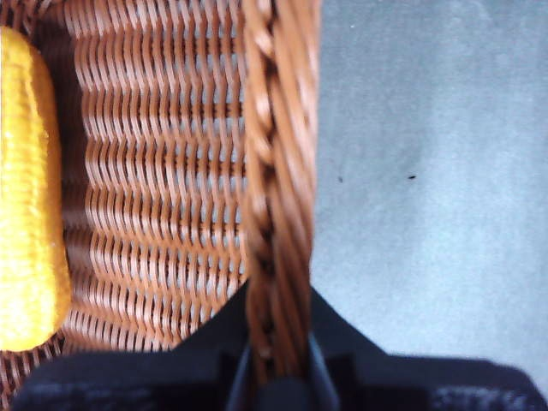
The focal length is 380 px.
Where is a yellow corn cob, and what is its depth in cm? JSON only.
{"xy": [30, 197], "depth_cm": 18.7}
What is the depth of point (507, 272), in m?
0.30
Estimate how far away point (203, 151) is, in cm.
17.4
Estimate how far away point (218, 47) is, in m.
0.17
